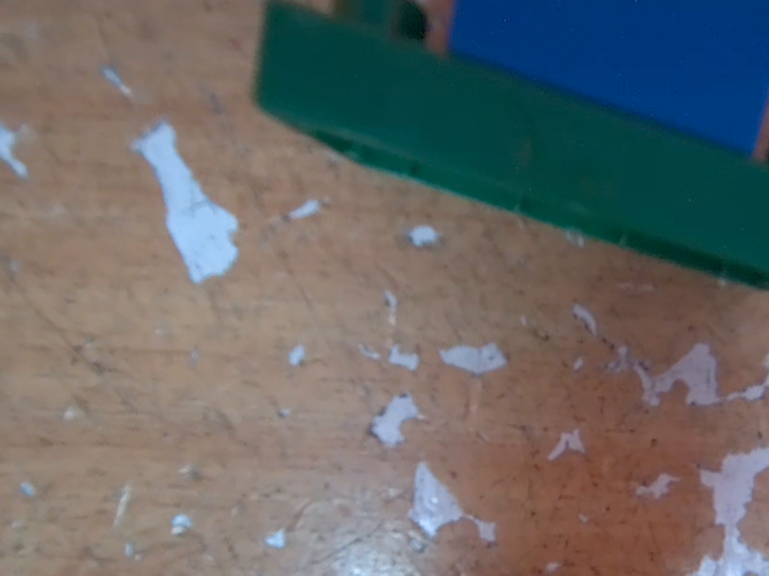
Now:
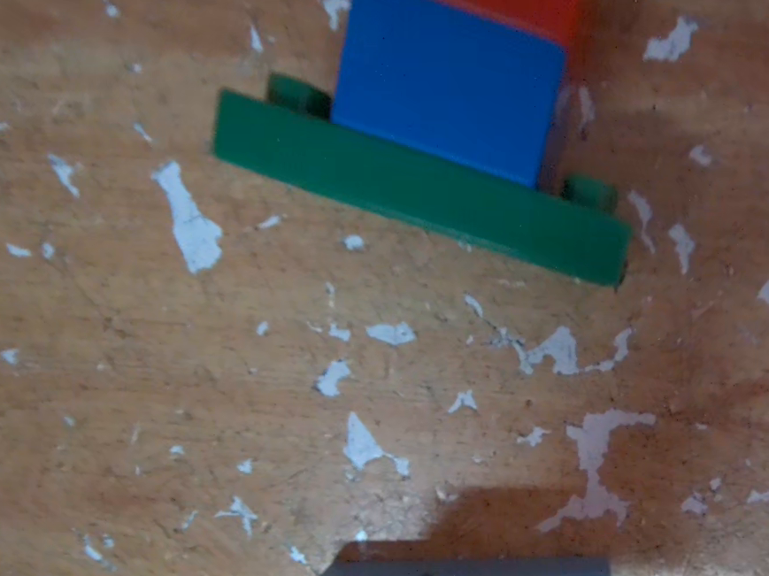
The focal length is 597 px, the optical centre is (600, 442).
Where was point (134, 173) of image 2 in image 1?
[108, 142]
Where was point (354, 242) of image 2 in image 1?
[424, 236]
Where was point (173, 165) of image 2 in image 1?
[165, 130]
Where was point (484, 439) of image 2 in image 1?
[595, 491]
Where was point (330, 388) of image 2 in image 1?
[391, 433]
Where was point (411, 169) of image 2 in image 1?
[572, 128]
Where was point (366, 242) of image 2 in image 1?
[441, 236]
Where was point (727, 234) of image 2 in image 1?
out of view
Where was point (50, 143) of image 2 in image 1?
out of view
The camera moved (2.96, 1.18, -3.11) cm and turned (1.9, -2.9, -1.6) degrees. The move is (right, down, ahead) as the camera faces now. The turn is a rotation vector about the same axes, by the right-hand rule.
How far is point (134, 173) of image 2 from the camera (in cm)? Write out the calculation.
In image 1: (108, 142)
Lens distortion: small, but non-square pixels can throw off triangulation
Depth by eye: about 12.0 cm
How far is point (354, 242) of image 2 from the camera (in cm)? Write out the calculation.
In image 1: (424, 236)
Lens distortion: small, but non-square pixels can throw off triangulation
Depth by eye: about 12.3 cm
